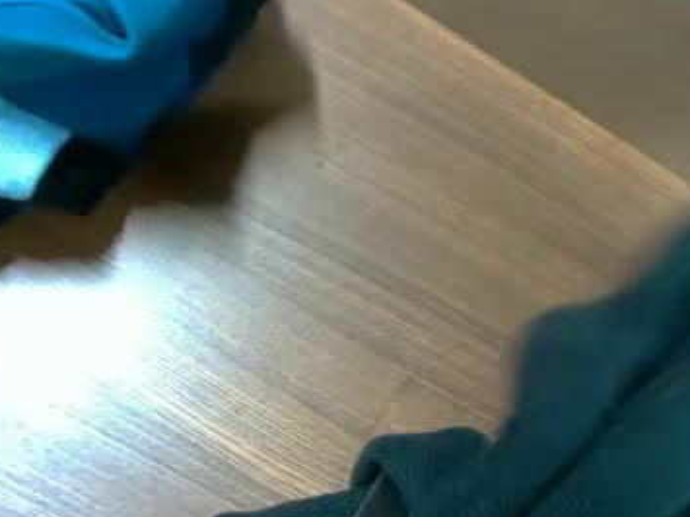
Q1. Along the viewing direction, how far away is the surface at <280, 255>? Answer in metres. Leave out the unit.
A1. 0.435

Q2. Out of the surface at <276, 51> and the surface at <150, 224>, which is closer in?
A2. surface at <150, 224>

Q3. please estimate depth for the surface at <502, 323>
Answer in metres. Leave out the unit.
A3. 0.437

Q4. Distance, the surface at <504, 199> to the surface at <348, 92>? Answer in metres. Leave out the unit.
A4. 0.147

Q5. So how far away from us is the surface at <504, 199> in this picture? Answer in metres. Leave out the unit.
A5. 0.479

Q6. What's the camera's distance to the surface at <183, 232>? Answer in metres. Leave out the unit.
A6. 0.432

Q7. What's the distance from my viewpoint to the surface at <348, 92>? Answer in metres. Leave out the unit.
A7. 0.496

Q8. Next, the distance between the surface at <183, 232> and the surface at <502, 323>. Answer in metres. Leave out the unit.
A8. 0.224

